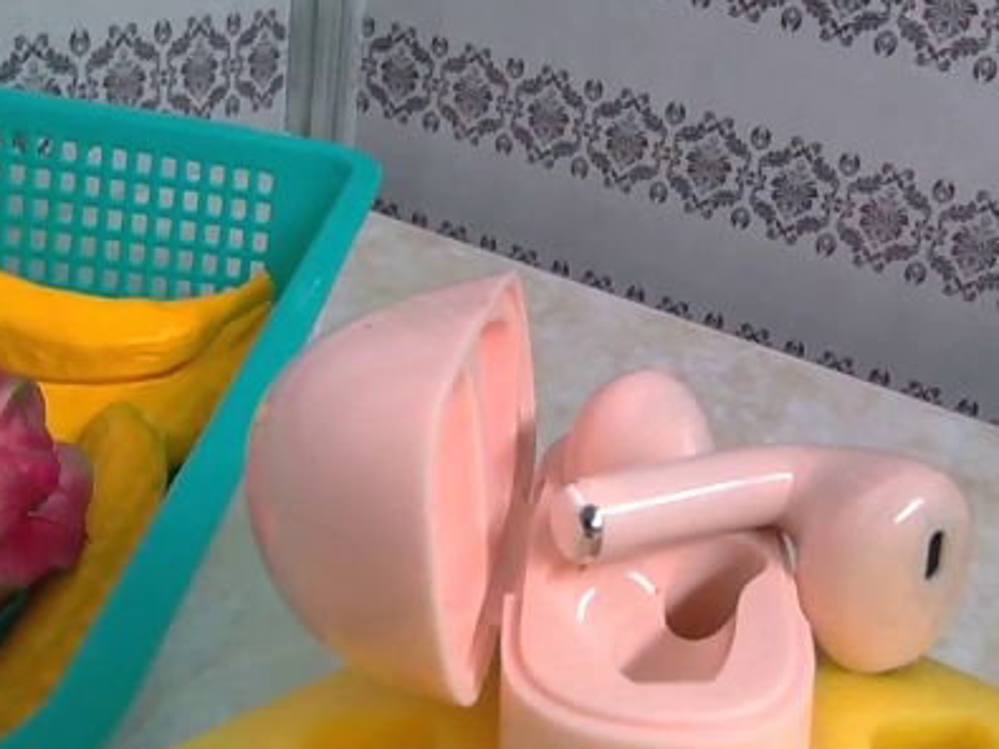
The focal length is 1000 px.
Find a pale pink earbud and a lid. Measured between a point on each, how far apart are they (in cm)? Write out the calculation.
Pale pink earbud: pixel (876, 522), depth ≈ 7.1 cm
Lid: pixel (393, 439), depth ≈ 6.2 cm
Gap across the image ≈ 3.3 cm
Depth gap = 7.1 − 6.2 = 0.9 cm
Straight-line distance = √(gap across the image² + depth gap²) = √(3.3² + 0.9²) = 3.4 cm
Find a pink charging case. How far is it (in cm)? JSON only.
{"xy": [347, 489], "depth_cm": 6.2}
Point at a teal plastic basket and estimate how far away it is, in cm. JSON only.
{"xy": [117, 201], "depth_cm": 44.1}
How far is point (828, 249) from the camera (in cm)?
64.9
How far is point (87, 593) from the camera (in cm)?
28.0
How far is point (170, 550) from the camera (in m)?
0.210
